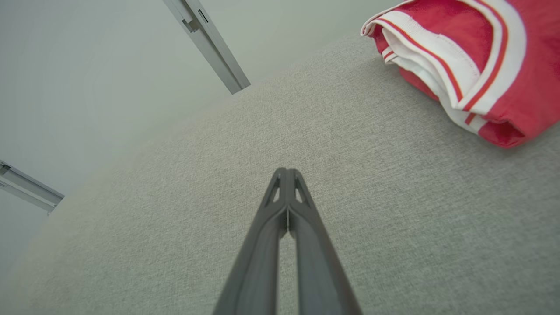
> Estimate the distance between the camera and pixel 377,208. Use millimeters. Roughly is fine.
About 146 millimetres
> Pixel 216,174 is how far from the camera, in millimeters? Roughly is fine.
About 247 millimetres
> What is the depth value of pixel 56,34, in millimeters? Roughly is fine.
About 574 millimetres
> Let me check the distance from pixel 159,292 to pixel 377,208. Use millimeters. Roughly is fine.
About 195 millimetres
> what's the real distance pixel 142,80 to pixel 56,34
Use millimeters. Roughly is fine.
About 244 millimetres
